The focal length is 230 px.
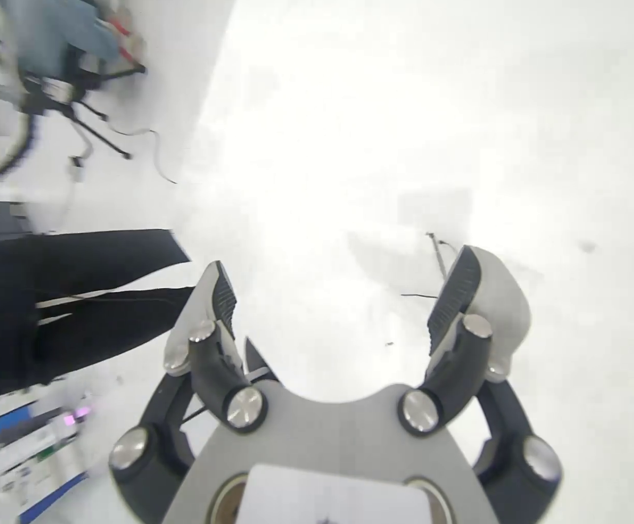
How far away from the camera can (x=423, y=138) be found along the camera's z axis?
0.218m

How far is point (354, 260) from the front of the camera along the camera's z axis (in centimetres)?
28.7

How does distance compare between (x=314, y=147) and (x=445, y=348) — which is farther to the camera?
(x=314, y=147)

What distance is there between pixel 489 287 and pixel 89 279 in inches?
33.43

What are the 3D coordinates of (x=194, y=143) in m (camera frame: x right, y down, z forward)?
(-0.219, -0.216, 0.419)

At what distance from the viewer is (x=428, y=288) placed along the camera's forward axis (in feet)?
0.798

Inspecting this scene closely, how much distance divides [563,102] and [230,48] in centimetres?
41.5

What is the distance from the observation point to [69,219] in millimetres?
2671

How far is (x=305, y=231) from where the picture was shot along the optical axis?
319 millimetres

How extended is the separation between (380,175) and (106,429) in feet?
13.050

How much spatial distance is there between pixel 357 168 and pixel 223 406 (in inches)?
10.12

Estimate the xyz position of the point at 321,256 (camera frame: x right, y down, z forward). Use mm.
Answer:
(8, -10, 312)

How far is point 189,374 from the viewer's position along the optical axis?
83mm

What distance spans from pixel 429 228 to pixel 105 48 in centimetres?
228.7

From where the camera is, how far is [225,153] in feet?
1.249

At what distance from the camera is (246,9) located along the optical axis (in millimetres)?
307

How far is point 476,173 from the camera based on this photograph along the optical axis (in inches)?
7.87

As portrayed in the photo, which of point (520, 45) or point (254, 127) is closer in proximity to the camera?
point (520, 45)

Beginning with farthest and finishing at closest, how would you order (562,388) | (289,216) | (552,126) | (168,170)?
(168,170) > (289,216) > (562,388) > (552,126)

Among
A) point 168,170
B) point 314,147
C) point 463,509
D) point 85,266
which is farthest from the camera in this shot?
point 168,170

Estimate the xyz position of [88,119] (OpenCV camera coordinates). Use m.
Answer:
(-1.966, -1.244, 2.065)

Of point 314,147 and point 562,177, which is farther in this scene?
point 314,147

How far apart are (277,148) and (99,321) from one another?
26.46 inches
